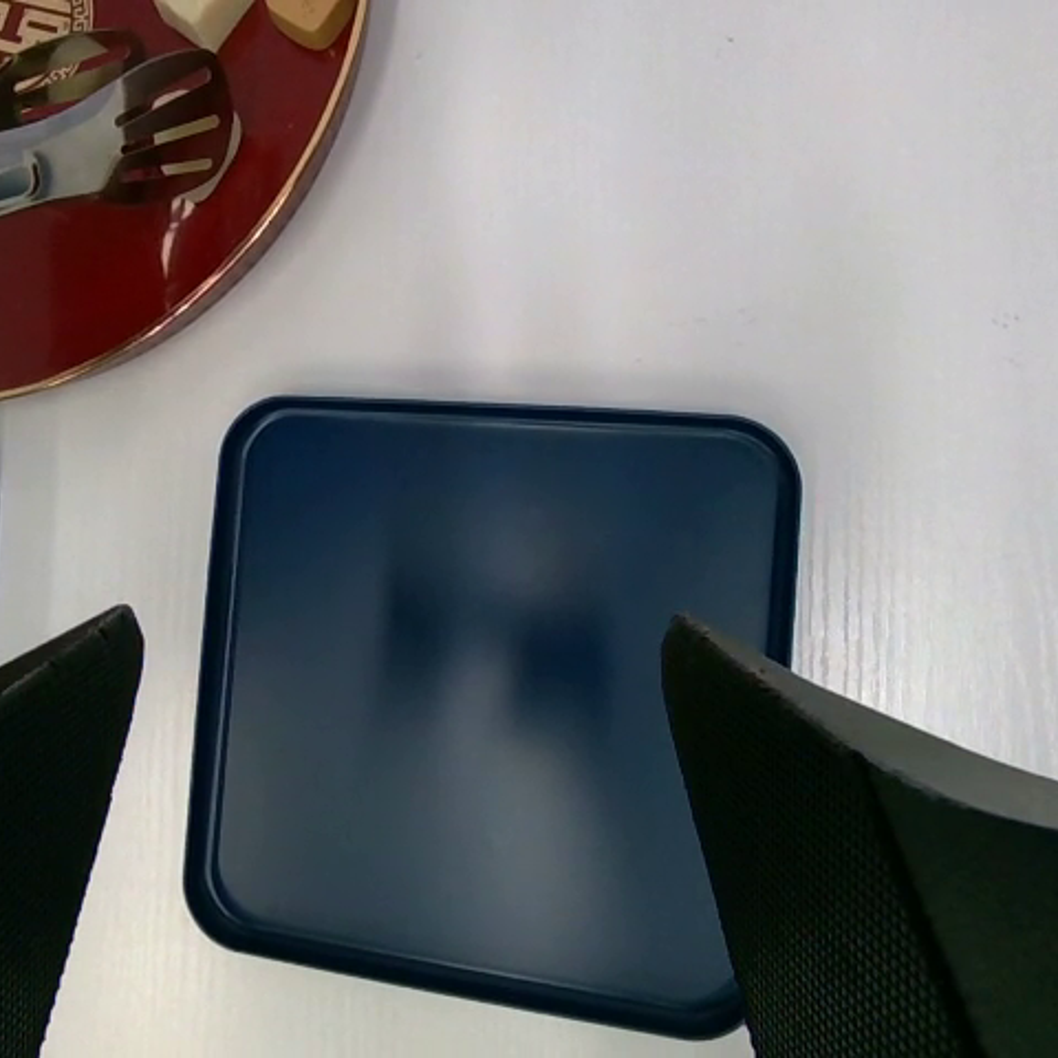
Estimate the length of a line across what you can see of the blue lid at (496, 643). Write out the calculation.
Actual span ≈ 18.9 cm
Opposite edges: (461, 993), (520, 407)
Span in pixels = √((520 − 461)² + (993 − 407)²) = 589 px
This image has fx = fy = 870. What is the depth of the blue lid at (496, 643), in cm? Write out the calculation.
Distance = focal length × actual span ÷ span in pixels = 870 × 18.9 ÷ 589 = 27.9 cm
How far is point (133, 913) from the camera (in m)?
0.30
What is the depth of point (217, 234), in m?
0.30
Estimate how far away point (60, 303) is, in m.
0.32
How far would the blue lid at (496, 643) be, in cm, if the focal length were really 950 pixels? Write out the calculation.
Distance = focal length × actual span ÷ span in pixels = 950 × 18.9 ÷ 589 = 30.5 cm
